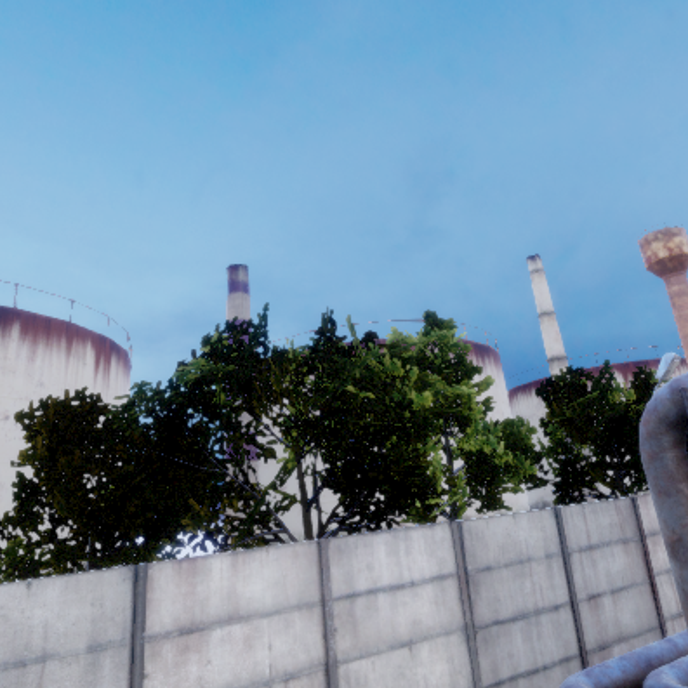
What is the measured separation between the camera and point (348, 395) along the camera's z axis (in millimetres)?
12670

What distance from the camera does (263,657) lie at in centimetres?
886

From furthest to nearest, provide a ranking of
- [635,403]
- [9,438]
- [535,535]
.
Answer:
[9,438] → [635,403] → [535,535]

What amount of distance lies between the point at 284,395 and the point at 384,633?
5.63 m

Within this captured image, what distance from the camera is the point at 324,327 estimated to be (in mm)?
12669

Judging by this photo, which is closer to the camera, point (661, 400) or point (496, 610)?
point (661, 400)

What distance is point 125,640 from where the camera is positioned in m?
8.07

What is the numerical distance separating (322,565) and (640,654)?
587 cm

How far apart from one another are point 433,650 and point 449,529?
80.7 inches

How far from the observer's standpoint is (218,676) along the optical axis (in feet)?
27.9

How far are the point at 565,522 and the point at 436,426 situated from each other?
3542 millimetres

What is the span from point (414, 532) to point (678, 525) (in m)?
4.80

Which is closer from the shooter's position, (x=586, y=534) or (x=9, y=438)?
(x=586, y=534)

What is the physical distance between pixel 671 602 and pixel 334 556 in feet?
31.0

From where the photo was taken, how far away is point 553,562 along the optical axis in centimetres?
1210

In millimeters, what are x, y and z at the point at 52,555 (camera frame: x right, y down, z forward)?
(-5321, 3839, 10996)

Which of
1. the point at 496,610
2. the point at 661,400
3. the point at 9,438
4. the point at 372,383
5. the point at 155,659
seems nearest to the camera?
the point at 661,400

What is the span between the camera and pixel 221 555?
8.97m

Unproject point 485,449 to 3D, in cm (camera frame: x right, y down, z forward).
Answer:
(496, 357, 1934)

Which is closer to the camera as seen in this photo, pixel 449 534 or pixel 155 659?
pixel 155 659

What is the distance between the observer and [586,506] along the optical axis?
42.8 feet

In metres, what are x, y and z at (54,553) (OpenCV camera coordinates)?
(-5.37, 3.86, 11.15)

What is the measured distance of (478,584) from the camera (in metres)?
11.0
